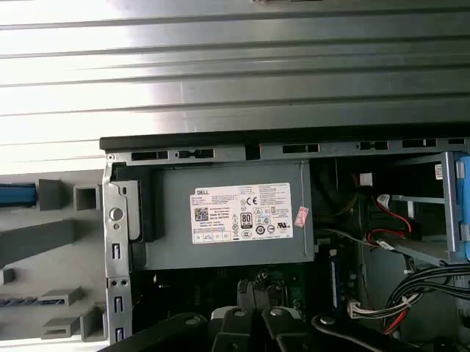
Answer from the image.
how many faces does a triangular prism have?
Five faces
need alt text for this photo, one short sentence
A gripper reaches toward an opened desktop computer case lying on a ridged metal surface.
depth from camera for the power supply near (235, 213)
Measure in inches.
9in.
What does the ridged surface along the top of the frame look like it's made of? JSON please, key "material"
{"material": "bare metal, probably aluminum"}
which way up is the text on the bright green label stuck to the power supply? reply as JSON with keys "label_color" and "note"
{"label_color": "white", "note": "The big label on the power supply is white, not bright green, and its Dell logo reads upright."}
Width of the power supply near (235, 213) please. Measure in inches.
Somewhere near 4in.
